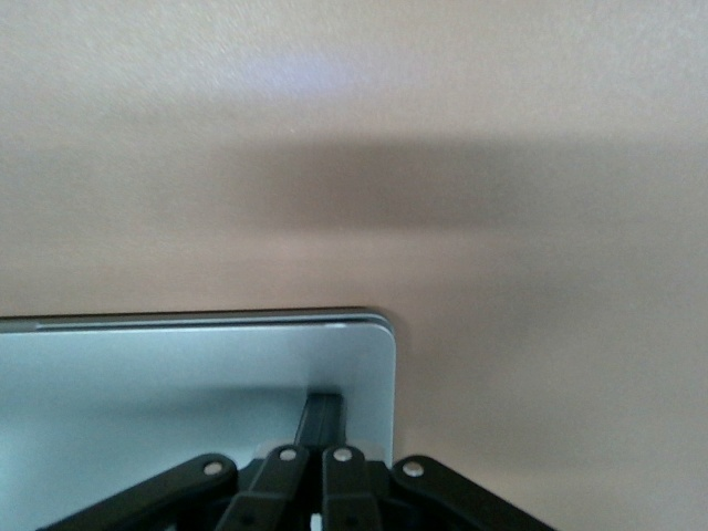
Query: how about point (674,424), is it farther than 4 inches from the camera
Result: Yep.
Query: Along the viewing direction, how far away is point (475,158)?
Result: 5.8 inches.
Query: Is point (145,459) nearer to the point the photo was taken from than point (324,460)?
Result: Nope.
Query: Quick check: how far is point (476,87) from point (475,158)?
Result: 0.9 inches.
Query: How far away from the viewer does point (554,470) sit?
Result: 7.8 inches.
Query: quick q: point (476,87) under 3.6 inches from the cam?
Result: Nope.
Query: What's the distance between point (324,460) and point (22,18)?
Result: 6.1 inches.
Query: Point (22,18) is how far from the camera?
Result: 4.9 inches.
